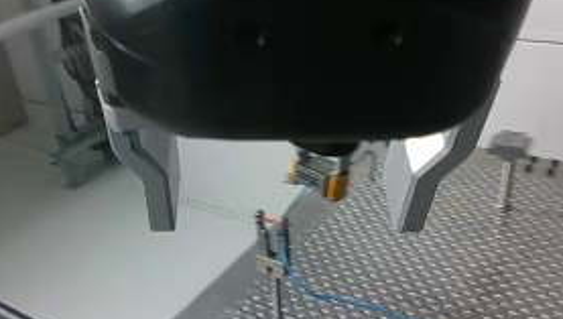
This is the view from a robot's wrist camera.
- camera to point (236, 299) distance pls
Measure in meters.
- 0.70 meters.
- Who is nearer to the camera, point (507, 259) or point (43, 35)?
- Point (507, 259).
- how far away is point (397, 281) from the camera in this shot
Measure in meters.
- 0.72 meters.
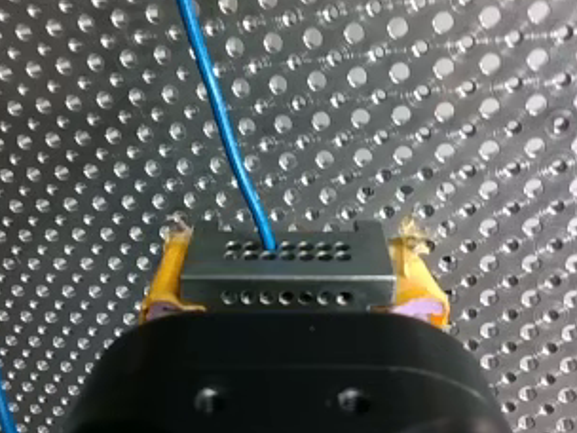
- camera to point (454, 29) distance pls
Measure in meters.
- 0.26 meters.
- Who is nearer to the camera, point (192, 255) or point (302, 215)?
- Point (192, 255).
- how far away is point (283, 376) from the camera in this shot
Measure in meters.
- 0.08 meters.
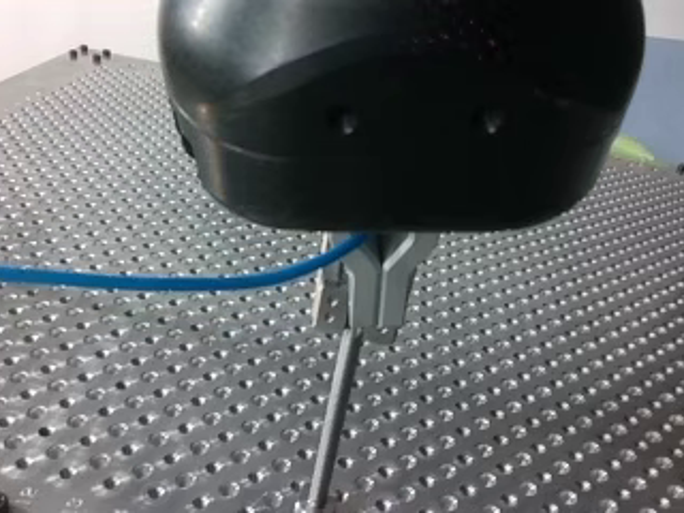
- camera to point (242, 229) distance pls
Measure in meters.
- 0.50 meters.
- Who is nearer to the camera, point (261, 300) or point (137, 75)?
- Point (261, 300).
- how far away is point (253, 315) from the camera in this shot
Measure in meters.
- 0.41 meters.
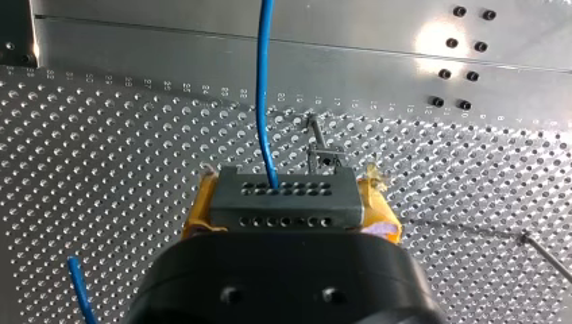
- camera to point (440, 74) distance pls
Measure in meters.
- 0.42 meters.
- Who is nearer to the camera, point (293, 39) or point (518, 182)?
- Point (293, 39).
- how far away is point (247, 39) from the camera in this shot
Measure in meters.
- 0.41 meters.
